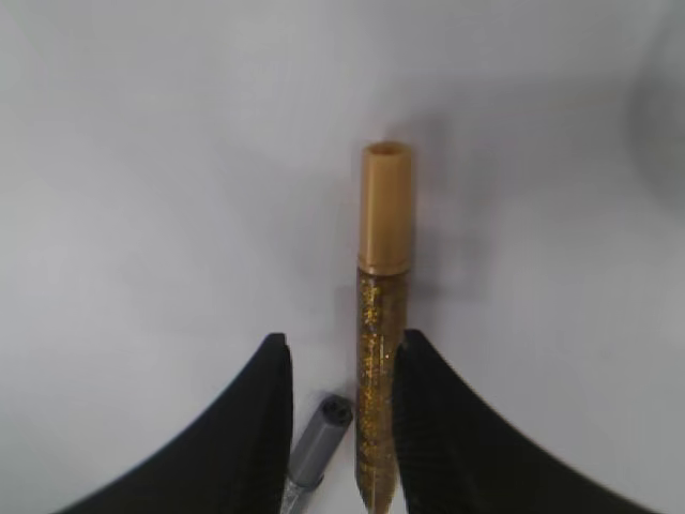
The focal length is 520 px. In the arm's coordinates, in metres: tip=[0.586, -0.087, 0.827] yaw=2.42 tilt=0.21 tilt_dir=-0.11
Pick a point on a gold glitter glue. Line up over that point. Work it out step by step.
Gold glitter glue: at (379, 322)
Going straight down, the gripper lands at: (354, 284)
Gap right in the picture ≈ 0.007 m
Gap up in the picture ≈ -0.010 m
Picture right, in the arm's axes = (cos(yaw), sin(yaw)) = (cos(2.42), sin(2.42)) = (-0.751, 0.661)
Picture up, in the arm's axes = (-sin(yaw), cos(yaw)) = (-0.661, -0.751)
Move = gap right * picture right + gap up * picture up = 0.007 * (-0.751, 0.661) + (-0.010) * (-0.661, -0.751) = (0.001, 0.012) m
Target = tip + move = (0.586, -0.087) + (0.001, 0.012) = (0.587, -0.075) m
Length of the move = sqrt(0.001^2 + 0.012^2) = 0.012 m
Already lined up (within 0.02 m)? 0.012 < 0.02, so yes
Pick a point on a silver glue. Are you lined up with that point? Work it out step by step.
Silver glue: at (318, 434)
Going straight down, the gripper lands at: (354, 284)
Gap right in the picture ≈ -0.009 m
Gap up in the picture ≈ -0.055 m
Picture right, in the arm's axes = (cos(yaw), sin(yaw)) = (cos(2.42), sin(2.42)) = (-0.751, 0.661)
Picture up, in the arm's axes = (-sin(yaw), cos(yaw)) = (-0.661, -0.751)
Move = gap right * picture right + gap up * picture up = -0.009 * (-0.751, 0.661) + (-0.055) * (-0.661, -0.751) = (0.043, 0.035) m
Target = tip + move = (0.586, -0.087) + (0.043, 0.035) = (0.629, -0.052) m
Length of the move = sqrt(0.043^2 + 0.035^2) = 0.055 m
Lined up (within 0.02 m)? 0.055 >= 0.02, so no
